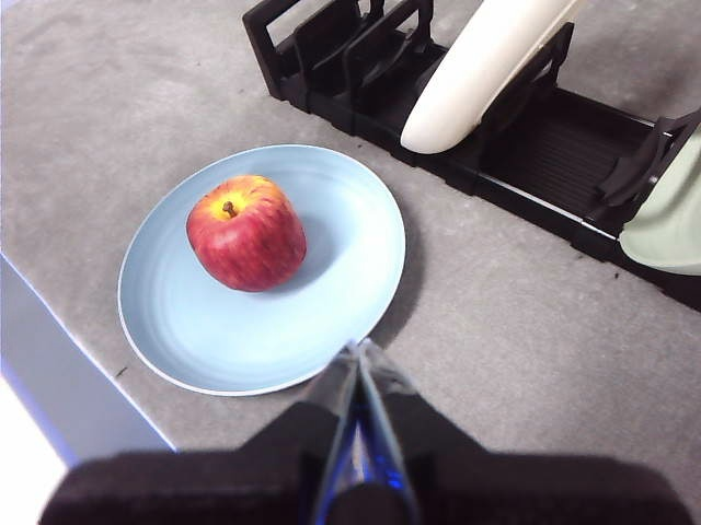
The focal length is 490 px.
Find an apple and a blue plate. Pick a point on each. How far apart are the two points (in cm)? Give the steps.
Apple: at (246, 240), depth ≈ 29.3 cm
Blue plate: at (217, 339), depth ≈ 33.1 cm
Gap across the image ≈ 7.1 cm
Depth gap = 33.1 - 29.3 = 3.8 cm
Straight-line distance = sqrt(gap across the image^2 + depth gap^2) = sqrt(7.1^2 + 3.8^2) = 8.1 cm
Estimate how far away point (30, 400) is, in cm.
33.1
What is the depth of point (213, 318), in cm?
34.0
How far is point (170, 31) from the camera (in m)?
0.55
